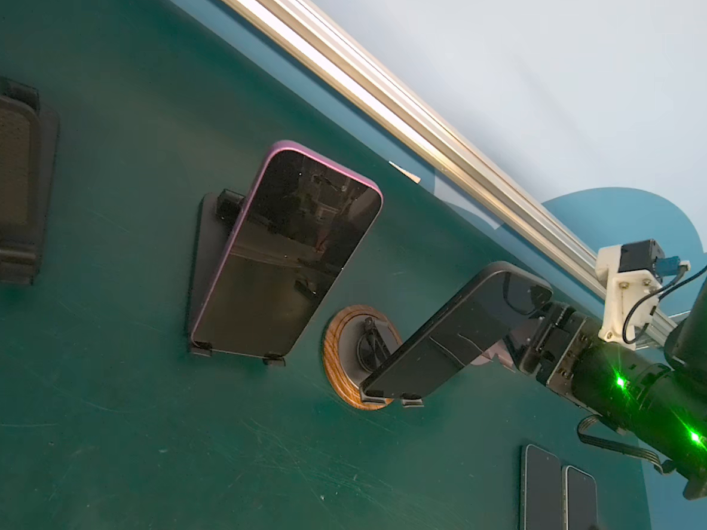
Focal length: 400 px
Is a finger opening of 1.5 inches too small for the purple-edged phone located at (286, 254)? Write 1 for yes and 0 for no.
1
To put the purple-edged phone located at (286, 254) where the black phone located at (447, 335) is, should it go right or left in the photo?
Right.
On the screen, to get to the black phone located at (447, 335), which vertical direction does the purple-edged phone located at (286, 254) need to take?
Down.
